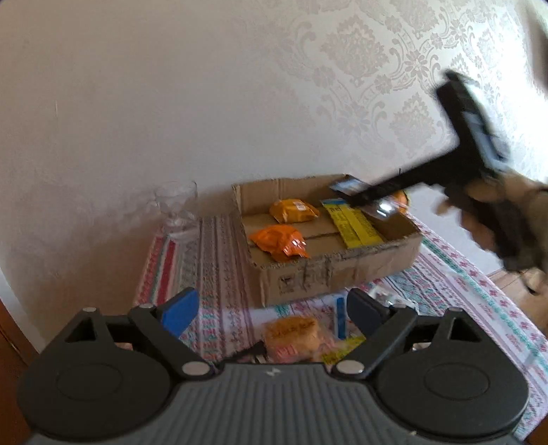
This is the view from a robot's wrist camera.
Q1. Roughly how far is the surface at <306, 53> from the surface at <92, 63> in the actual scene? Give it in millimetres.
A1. 416 mm

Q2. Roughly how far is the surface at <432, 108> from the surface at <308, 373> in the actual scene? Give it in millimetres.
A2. 709 mm

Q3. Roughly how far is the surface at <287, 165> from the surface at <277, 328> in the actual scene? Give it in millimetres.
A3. 352 mm

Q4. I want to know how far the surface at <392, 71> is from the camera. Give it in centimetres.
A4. 47.8 cm

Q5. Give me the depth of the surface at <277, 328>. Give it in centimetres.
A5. 25.9 cm

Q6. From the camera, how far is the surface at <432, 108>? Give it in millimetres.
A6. 540 mm

